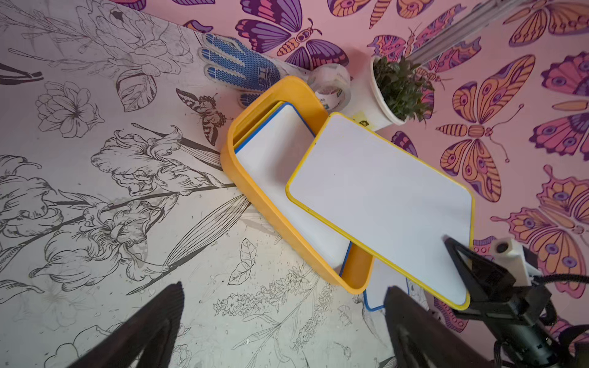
From where the picture was taken, the spot at pixel <450, 272> is about 30.4 cm away.
From the look of it, the spot at pixel <513, 241> is 32.8 cm from the camera.
From the look of it, the spot at pixel <201, 266> is 28.1 cm from the camera.
From the lens, the spot at pixel <43, 27> is about 24.2 cm away.
